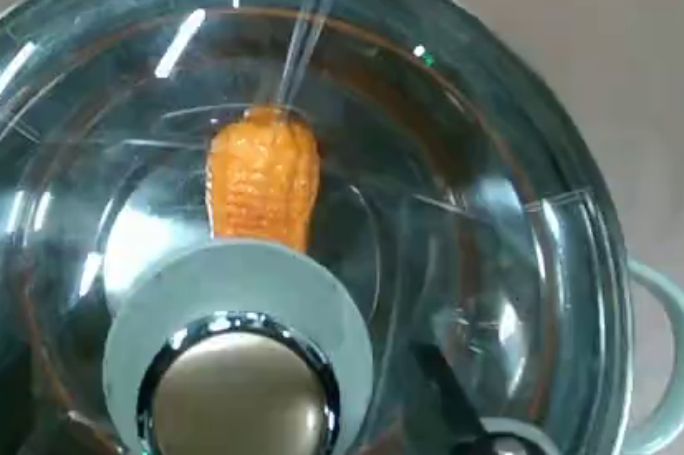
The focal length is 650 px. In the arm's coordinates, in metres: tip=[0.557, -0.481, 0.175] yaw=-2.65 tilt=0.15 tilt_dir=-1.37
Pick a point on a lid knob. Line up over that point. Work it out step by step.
Lid knob: pixel (239, 391)
Going straight down, the gripper lands at: (222, 356)
Offset right in the image ≈ 0.005 m
Offset up in the image ≈ 0.004 m
Image right, in the arm's axes = (cos(yaw), sin(yaw)) = (cos(-2.65), sin(-2.65)) = (-0.882, -0.472)
Image up, in the arm's axes = (-sin(yaw), cos(yaw)) = (0.472, -0.882)
Move = offset right * image right + offset up * image up = 0.005 * (-0.882, -0.472) + 0.004 * (0.472, -0.882) = (-0.003, -0.006) m
New position = tip + move = (0.557, -0.481) + (-0.003, -0.006) = (0.554, -0.487) m
Length of the move = sqrt((-0.003)^2 + (-0.006)^2) = 0.007 m
Lined up before moving (within 0.02 m)? 0.007 < 0.02, so yes
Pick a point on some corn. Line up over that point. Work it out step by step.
Corn: pixel (260, 176)
Going straight down, the gripper lands at: (222, 356)
Offset right in the image ≈ 0.011 m
Offset up in the image ≈ 0.042 m
Image right, in the arm's axes = (cos(yaw), sin(yaw)) = (cos(-2.65), sin(-2.65)) = (-0.882, -0.472)
Image up, in the arm's axes = (-sin(yaw), cos(yaw)) = (0.472, -0.882)
Move = offset right * image right + offset up * image up = 0.011 * (-0.882, -0.472) + 0.042 * (0.472, -0.882) = (0.010, -0.042) m
New position = tip + move = (0.557, -0.481) + (0.010, -0.042) = (0.567, -0.523) m
Length of the move = sqrt(0.010^2 + (-0.042)^2) = 0.043 m
Lined up before moving (within 0.02 m)? 0.043 >= 0.02, so no
